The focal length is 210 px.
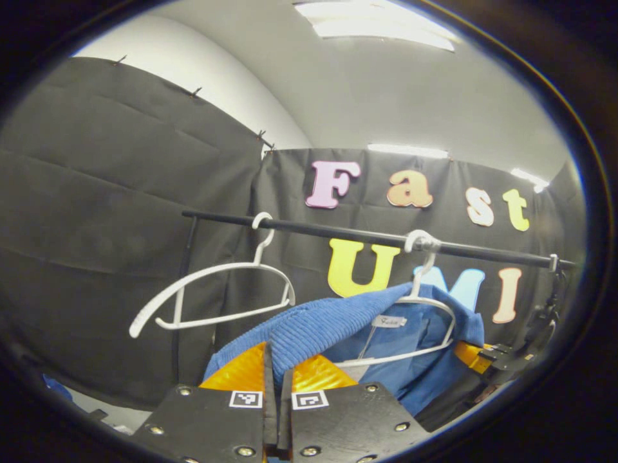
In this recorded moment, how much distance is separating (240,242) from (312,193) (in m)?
0.495

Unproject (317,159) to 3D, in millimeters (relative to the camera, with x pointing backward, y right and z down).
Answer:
(-1193, 65, -498)

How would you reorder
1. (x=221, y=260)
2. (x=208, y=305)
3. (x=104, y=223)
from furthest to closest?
(x=221, y=260) → (x=208, y=305) → (x=104, y=223)

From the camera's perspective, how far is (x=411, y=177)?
0.994 metres

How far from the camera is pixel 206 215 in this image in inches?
15.08

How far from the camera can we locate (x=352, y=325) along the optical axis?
0.136 meters

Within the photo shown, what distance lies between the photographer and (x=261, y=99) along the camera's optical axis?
1.662 meters

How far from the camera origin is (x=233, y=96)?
128.7 cm

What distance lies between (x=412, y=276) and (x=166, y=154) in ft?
4.187

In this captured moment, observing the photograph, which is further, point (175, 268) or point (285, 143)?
point (285, 143)

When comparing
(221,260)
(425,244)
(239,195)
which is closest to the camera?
(425,244)

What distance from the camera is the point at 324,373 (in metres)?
0.087

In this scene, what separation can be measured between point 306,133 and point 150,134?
252.3 centimetres

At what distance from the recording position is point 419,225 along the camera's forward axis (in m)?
0.902

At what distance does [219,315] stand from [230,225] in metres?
0.538

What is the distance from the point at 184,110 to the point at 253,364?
1221 millimetres

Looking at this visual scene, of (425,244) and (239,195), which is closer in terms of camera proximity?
(425,244)

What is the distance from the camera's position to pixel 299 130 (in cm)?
253.6

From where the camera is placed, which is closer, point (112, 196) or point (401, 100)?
point (112, 196)

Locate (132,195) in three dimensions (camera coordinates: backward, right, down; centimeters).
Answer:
(-57.6, -68.5, -17.3)

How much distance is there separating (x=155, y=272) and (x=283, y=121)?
2.250 meters

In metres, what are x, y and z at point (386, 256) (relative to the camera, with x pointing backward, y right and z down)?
(-0.894, 0.360, 0.125)

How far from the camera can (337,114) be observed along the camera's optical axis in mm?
2237
